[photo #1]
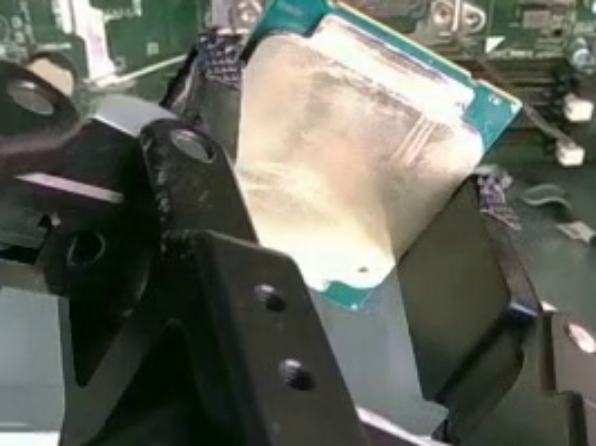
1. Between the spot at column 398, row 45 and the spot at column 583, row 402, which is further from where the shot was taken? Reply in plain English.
The spot at column 398, row 45 is deeper.
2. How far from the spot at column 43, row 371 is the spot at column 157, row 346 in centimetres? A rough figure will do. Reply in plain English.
Roughly 19cm in a straight line.
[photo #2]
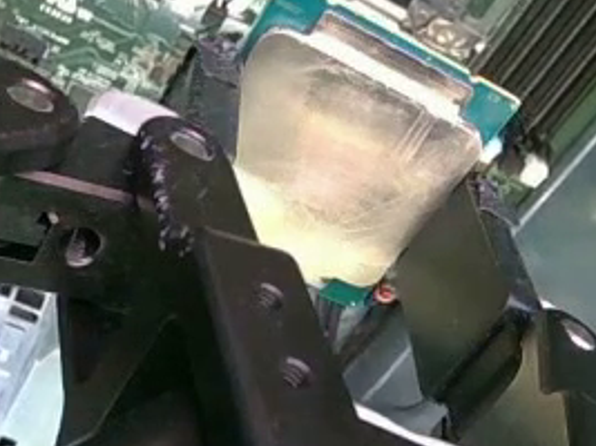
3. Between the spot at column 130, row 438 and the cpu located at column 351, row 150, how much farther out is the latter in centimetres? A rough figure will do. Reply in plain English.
That's about 7cm.
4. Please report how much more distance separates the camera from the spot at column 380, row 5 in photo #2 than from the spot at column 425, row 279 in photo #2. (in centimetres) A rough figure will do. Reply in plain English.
My estimate is 14cm.
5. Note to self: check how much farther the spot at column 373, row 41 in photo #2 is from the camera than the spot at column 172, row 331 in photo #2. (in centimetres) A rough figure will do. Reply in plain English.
Around 5cm deeper.
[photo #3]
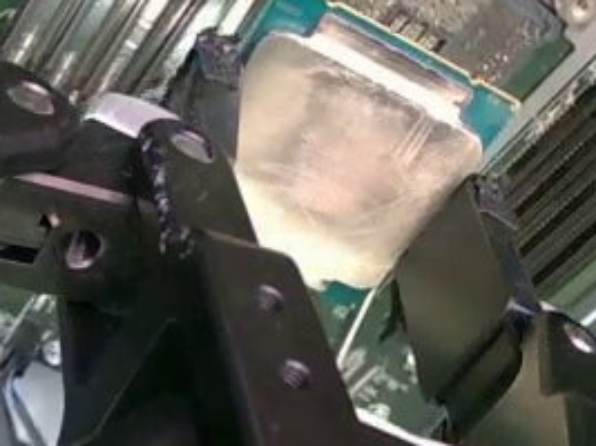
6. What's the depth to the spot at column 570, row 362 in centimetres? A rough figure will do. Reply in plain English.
Approximately 11cm.
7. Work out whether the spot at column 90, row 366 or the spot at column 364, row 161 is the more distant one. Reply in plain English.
The spot at column 364, row 161 is further.
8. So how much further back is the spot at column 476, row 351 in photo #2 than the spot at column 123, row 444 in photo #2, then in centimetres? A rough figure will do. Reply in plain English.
Depth difference is 6cm.
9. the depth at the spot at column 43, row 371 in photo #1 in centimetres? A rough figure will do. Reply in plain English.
Close to 26cm.
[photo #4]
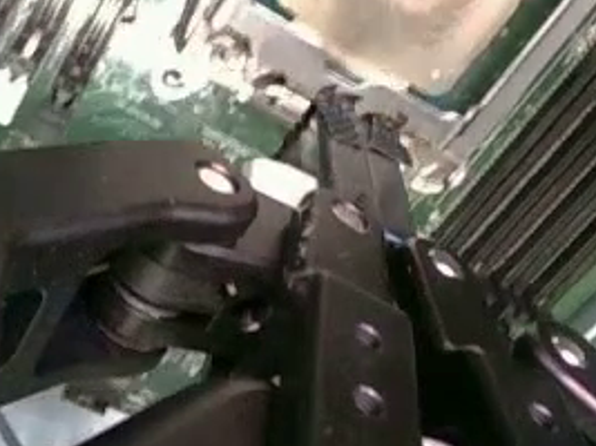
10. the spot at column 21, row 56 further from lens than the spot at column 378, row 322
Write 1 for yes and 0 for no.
1
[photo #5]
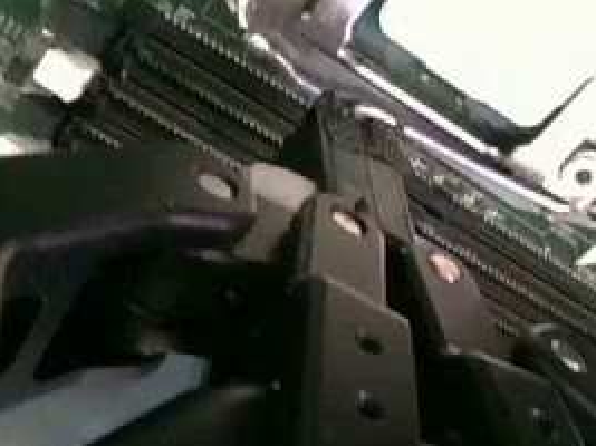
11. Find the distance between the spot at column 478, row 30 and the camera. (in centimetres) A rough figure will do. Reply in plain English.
Approximately 16cm.
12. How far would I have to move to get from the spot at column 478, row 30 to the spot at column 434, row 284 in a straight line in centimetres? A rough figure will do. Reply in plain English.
It comes to 6cm.
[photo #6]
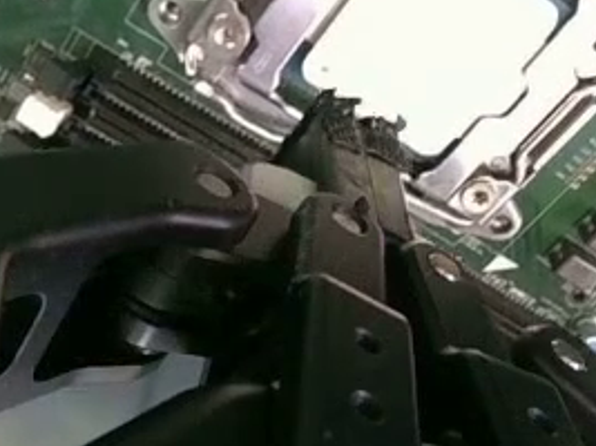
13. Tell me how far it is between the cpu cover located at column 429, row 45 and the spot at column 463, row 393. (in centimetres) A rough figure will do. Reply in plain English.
~10cm
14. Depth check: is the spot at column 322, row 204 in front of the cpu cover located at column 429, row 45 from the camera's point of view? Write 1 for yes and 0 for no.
1
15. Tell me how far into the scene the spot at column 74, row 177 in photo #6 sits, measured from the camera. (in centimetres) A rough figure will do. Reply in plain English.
About 10cm from the camera.
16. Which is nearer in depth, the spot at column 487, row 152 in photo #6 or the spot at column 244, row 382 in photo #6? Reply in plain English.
The spot at column 244, row 382 in photo #6 is nearer the lens.
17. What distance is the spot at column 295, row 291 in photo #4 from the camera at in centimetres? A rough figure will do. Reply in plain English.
Its depth is about 10cm.
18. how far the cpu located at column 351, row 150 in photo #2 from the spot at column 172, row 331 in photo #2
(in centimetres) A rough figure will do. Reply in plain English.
6cm
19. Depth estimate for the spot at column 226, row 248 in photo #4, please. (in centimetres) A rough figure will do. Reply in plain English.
About 11cm.
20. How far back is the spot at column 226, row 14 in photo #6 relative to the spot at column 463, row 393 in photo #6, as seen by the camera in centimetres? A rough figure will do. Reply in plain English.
Looks like 9cm.
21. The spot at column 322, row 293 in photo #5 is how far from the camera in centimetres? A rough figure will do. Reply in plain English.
Its depth is about 10cm.
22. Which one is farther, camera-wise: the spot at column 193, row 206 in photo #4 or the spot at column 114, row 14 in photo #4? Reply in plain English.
The spot at column 114, row 14 in photo #4 is further away.
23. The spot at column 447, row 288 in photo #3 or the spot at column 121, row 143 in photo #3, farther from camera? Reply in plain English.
The spot at column 447, row 288 in photo #3 sits farther back.
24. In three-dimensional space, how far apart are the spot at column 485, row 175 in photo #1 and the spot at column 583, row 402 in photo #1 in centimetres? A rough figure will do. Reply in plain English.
I get 6cm.
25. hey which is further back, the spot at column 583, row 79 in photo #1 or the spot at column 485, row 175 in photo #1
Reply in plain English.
I think the spot at column 583, row 79 in photo #1.
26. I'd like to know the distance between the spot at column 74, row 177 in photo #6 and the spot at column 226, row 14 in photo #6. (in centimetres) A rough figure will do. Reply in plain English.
Estimated: 10cm.
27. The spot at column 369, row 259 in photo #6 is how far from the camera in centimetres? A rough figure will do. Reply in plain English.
Approximately 12cm.
